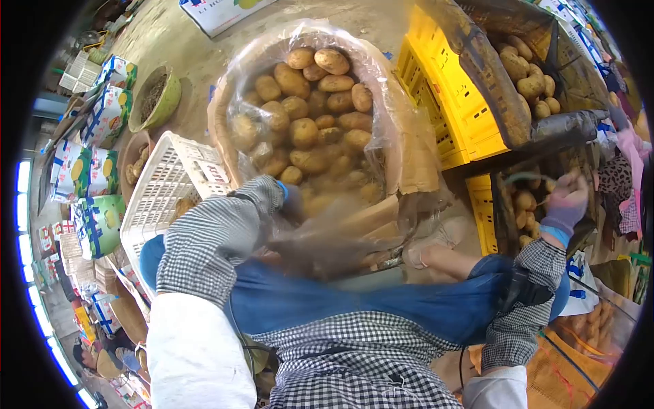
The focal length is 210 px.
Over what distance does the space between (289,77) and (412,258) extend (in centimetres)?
63.5

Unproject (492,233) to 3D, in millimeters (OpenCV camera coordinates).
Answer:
(512, 97, 561)

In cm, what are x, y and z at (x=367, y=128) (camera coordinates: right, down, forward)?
(7.4, -20.0, 52.5)

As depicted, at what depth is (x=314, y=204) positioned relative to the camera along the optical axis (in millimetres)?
576

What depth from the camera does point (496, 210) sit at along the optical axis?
0.47 metres

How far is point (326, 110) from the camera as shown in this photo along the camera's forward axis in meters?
0.58

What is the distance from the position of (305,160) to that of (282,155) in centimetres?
7.2

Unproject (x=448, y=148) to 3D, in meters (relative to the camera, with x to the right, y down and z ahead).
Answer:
(0.280, -0.144, 0.474)

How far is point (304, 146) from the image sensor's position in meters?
0.54

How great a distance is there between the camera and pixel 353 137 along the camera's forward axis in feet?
1.73

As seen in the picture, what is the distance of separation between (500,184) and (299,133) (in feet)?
1.77

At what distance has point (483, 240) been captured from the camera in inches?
24.19

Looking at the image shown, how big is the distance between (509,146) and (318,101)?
50.8 centimetres

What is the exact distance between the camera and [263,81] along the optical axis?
18.57 inches

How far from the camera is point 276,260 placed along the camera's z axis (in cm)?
45.4

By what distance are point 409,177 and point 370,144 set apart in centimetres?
12.5

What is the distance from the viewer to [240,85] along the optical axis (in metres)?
0.43
